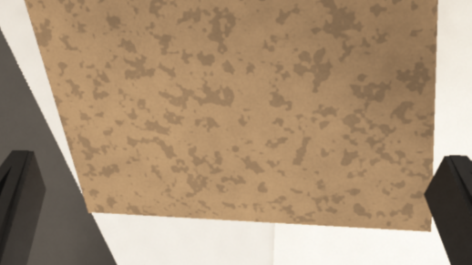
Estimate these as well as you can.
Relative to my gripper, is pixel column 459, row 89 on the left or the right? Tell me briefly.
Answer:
Right, judging by the image.
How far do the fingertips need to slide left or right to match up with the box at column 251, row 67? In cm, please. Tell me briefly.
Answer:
Just about 0.5cm to the right.
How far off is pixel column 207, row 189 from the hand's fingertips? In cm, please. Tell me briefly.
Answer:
approx 4.0cm
